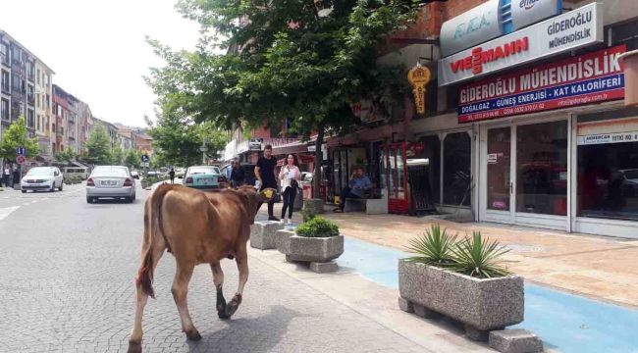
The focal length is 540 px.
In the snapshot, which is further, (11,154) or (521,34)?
(11,154)

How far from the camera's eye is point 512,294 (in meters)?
4.66

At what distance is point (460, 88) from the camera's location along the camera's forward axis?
14.4 metres

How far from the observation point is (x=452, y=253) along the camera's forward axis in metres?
5.26

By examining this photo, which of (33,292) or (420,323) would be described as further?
(33,292)

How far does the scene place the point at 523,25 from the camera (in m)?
11.8

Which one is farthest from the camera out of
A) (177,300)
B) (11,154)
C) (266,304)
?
(11,154)

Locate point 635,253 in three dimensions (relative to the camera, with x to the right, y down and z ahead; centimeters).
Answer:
(495, 121, 848)

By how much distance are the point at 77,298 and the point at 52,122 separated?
3054 inches

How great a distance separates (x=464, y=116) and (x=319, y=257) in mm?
7740

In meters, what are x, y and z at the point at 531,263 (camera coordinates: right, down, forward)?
(3.13, 1.28, 7.98)

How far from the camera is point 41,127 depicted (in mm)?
69312

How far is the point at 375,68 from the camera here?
1606 cm

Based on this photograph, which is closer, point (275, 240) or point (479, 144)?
point (275, 240)

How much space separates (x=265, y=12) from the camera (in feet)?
53.1

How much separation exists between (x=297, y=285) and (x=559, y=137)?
7539mm

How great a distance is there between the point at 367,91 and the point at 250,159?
65.5 ft

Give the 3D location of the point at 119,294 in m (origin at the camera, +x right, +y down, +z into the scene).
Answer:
(-2.34, 1.39, 6.36)

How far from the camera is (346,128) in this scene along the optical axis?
56.0 feet

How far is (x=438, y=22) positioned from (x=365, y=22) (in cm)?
238

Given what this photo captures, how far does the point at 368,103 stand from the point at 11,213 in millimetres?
12034

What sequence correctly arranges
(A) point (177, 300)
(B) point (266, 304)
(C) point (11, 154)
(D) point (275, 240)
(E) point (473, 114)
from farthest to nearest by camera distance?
(C) point (11, 154)
(E) point (473, 114)
(D) point (275, 240)
(B) point (266, 304)
(A) point (177, 300)

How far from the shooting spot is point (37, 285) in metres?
6.75
